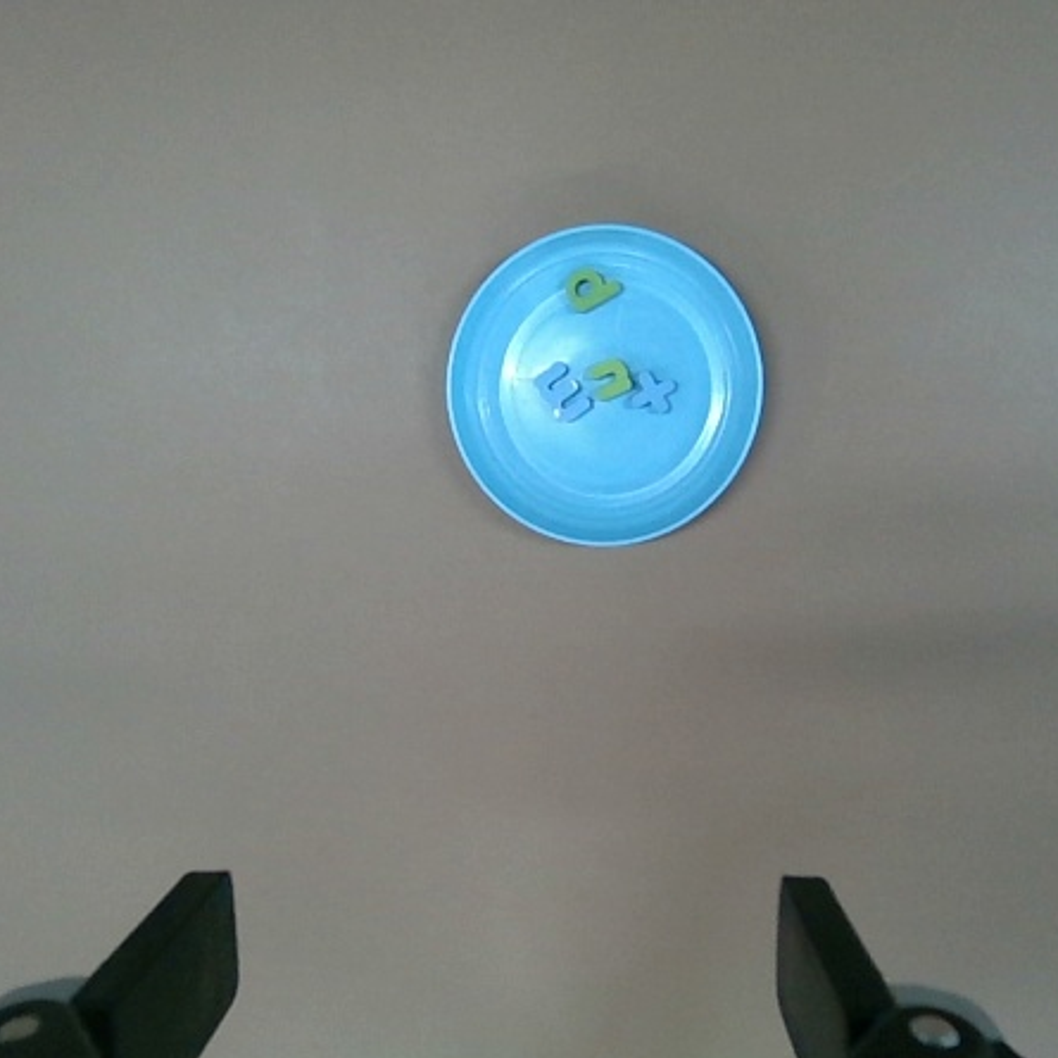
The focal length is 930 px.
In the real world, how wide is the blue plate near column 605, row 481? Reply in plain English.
About 7.9 in.
